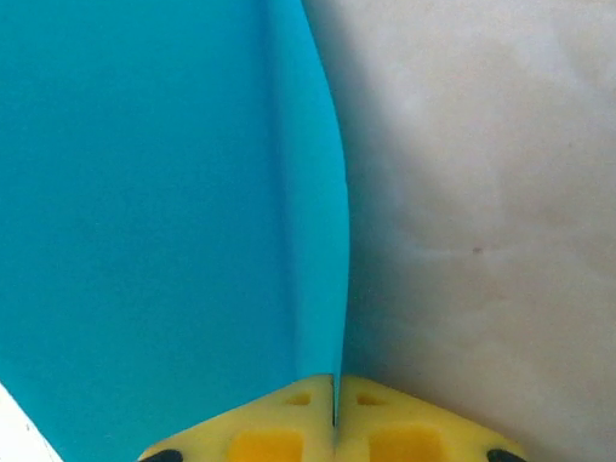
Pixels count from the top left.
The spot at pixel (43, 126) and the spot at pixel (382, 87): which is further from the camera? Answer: The spot at pixel (43, 126).
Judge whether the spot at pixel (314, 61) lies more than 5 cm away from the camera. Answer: Yep.
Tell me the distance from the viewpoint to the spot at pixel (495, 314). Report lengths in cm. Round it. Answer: Roughly 7 cm.
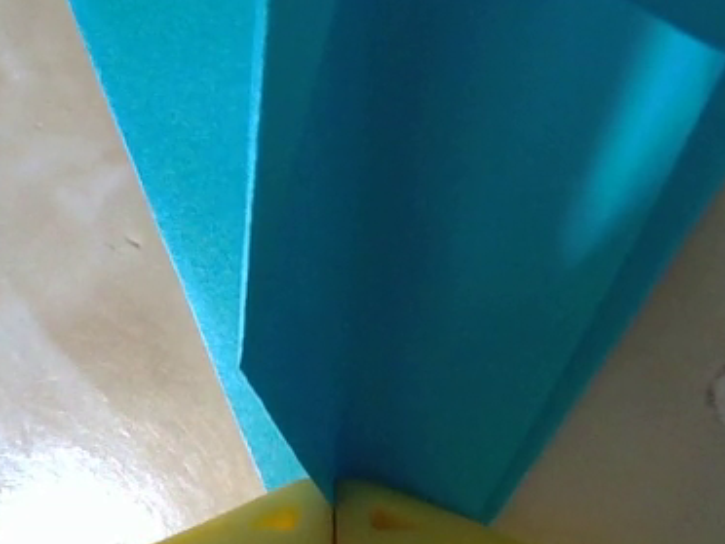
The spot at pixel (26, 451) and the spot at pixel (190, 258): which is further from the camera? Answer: The spot at pixel (26, 451).
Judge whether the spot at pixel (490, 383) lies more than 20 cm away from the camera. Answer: Nope.
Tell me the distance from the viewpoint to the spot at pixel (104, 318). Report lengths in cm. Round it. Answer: Roughly 11 cm.
